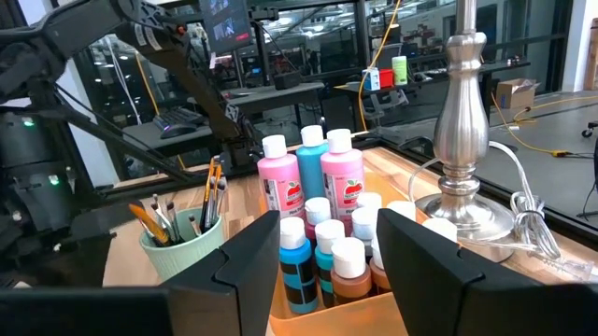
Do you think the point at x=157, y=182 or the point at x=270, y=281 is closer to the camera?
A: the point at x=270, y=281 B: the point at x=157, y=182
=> A: the point at x=270, y=281
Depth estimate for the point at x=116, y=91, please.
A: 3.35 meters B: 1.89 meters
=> A: 3.35 meters
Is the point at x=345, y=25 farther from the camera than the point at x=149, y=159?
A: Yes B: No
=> A: Yes
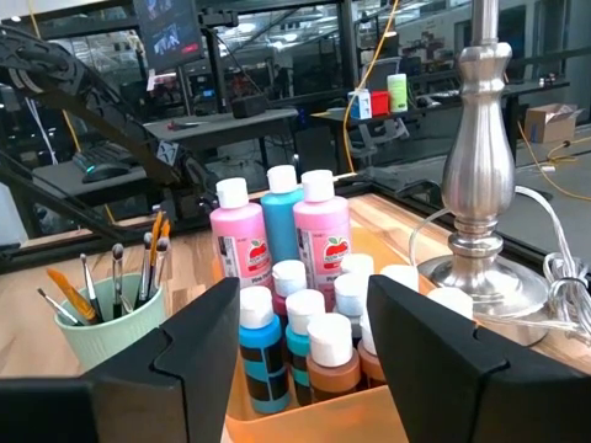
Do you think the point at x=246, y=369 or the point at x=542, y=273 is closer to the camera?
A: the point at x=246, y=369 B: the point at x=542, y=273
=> A: the point at x=246, y=369
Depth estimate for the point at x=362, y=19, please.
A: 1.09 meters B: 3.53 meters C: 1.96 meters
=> B: 3.53 meters
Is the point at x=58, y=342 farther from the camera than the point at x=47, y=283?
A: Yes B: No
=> B: No
